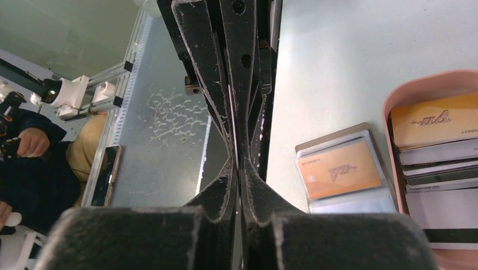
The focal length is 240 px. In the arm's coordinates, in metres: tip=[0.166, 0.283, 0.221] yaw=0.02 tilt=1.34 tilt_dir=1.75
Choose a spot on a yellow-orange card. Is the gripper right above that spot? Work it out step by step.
Yellow-orange card: pixel (337, 171)
Going straight down, the gripper lands at: (328, 201)
Offset right in the image ~ 0.019 m
Offset up in the image ~ 0.034 m
Image right, in the arm's axes = (cos(yaw), sin(yaw)) = (cos(0.02), sin(0.02)) = (1.000, 0.020)
Image up, in the arm's axes = (-sin(yaw), cos(yaw)) = (-0.020, 1.000)
Move = offset right * image right + offset up * image up = 0.019 * (1.000, 0.020) + 0.034 * (-0.020, 1.000) = (0.018, 0.034) m
Goal = tip + move = (0.166, 0.283) + (0.018, 0.034) = (0.184, 0.317) m
Distance to move = sqrt(0.018**2 + 0.034**2) = 0.038 m
Lined up (within 0.02 m)? 0.038 >= 0.02, so no
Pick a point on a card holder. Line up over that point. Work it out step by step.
Card holder: pixel (455, 82)
Going straight down, the gripper lands at: (328, 201)
Offset right in the image ~ 0.153 m
Offset up in the image ~ 0.106 m
Image right, in the arm's axes = (cos(yaw), sin(yaw)) = (cos(0.02), sin(0.02)) = (1.000, 0.020)
Image up, in the arm's axes = (-sin(yaw), cos(yaw)) = (-0.020, 1.000)
Move = offset right * image right + offset up * image up = 0.153 * (1.000, 0.020) + 0.106 * (-0.020, 1.000) = (0.151, 0.109) m
Goal = tip + move = (0.166, 0.283) + (0.151, 0.109) = (0.317, 0.392) m
Distance to move = sqrt(0.151**2 + 0.109**2) = 0.186 m
Already lined up (within 0.02 m)? 0.186 >= 0.02, so no
